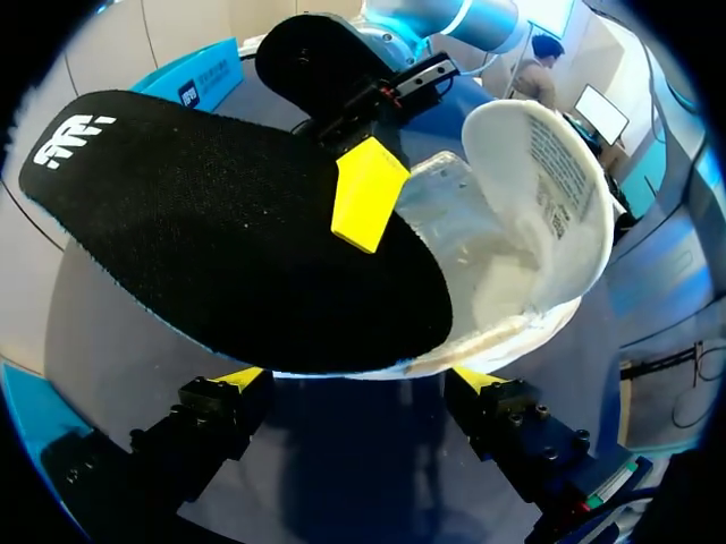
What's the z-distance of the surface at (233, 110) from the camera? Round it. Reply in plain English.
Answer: Maybe 32 cm.
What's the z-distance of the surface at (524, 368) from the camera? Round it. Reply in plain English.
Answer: Maybe 17 cm.
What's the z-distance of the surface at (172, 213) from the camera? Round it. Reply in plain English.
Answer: Maybe 4 cm.
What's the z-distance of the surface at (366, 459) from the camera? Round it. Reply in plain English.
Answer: Maybe 14 cm.
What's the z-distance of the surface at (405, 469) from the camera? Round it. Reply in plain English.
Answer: Maybe 14 cm.
